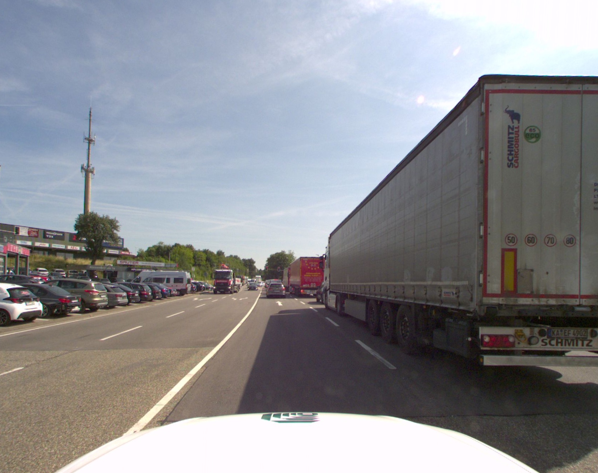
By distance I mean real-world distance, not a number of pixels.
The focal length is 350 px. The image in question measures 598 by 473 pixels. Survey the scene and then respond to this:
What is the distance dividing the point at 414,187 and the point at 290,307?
14749 mm

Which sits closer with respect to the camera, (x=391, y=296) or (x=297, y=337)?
(x=391, y=296)

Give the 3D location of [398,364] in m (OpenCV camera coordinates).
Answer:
(1.82, 2.29, 6.14)

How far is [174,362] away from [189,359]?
14.9 inches

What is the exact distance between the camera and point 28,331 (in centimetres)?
1114

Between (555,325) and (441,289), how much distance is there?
184cm

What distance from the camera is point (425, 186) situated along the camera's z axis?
6140 millimetres

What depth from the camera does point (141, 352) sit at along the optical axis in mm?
7489

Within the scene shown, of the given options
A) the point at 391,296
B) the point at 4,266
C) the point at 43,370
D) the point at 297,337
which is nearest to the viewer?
the point at 43,370

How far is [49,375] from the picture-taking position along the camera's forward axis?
5651 mm

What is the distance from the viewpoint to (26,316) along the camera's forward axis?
12.6 metres

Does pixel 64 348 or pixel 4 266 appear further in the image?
pixel 4 266

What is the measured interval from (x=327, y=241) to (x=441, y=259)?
12.9 meters

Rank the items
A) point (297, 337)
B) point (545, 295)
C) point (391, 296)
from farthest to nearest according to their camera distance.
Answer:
1. point (297, 337)
2. point (391, 296)
3. point (545, 295)

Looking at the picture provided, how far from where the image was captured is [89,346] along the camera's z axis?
27.4ft

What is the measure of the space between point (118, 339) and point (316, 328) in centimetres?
596

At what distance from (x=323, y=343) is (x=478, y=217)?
4975 millimetres

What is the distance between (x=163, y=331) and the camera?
10908 mm

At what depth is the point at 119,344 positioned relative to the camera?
28.2ft

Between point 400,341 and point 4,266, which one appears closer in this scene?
point 400,341

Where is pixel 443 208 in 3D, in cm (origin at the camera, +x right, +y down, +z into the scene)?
(223, -41, 557)

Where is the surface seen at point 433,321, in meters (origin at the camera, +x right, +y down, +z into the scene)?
(2.60, 1.63, 6.66)

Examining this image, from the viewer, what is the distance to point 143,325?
12382 mm
